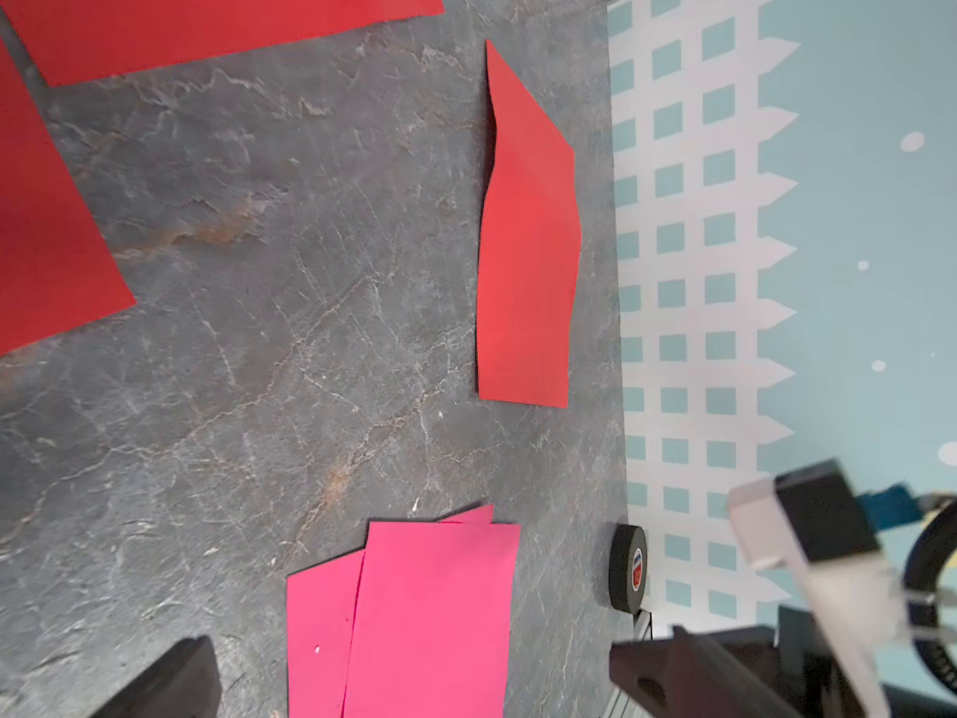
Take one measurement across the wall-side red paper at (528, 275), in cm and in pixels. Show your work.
Real span ~ 20.7 cm
Endpoints: (524, 403), (535, 100)
Span in the image = sqrt((535 - 524)**2 + (403 - 100)**2) = 303 px
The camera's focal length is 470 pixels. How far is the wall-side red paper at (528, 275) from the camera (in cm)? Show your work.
Depth = focal length * real span / span in the image = 470 * 20.7 / 303 = 32.1 cm
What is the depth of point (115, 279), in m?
0.131
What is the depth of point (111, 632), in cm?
13.2
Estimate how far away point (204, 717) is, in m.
0.093
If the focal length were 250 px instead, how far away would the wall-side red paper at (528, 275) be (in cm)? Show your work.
Depth = focal length * real span / span in the image = 250 * 20.7 / 303 = 17.1 cm
